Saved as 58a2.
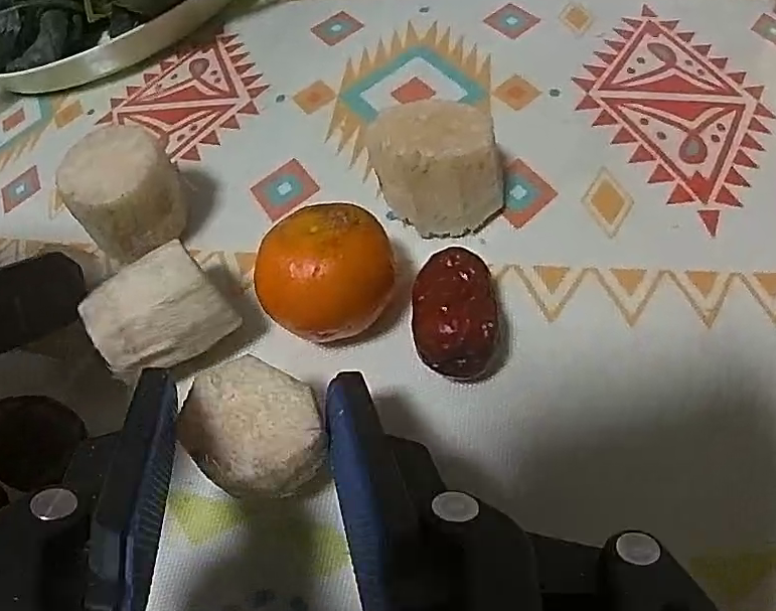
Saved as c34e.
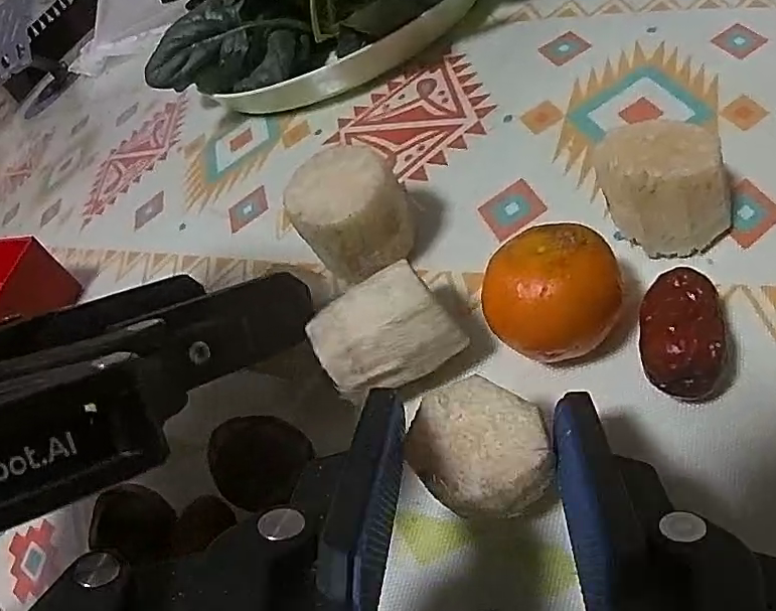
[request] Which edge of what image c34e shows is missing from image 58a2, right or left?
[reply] left
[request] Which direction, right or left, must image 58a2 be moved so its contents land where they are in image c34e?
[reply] right
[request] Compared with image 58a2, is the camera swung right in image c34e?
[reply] no
